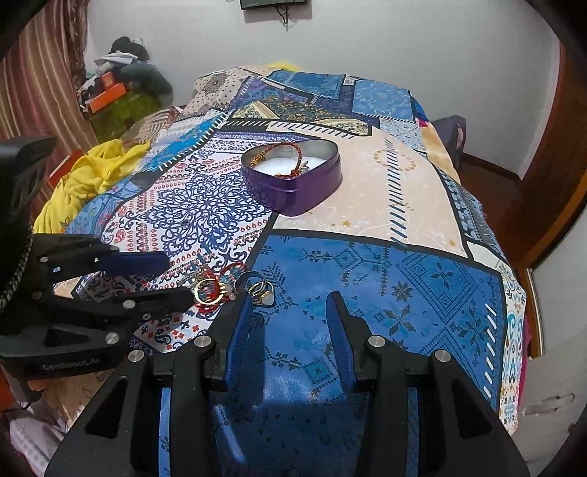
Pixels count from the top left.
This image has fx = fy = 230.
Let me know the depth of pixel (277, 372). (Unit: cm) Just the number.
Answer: 10.6
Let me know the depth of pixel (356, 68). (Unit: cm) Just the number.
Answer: 104.5
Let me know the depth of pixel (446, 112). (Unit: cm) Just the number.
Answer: 106.0
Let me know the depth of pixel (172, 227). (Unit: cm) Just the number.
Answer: 20.2
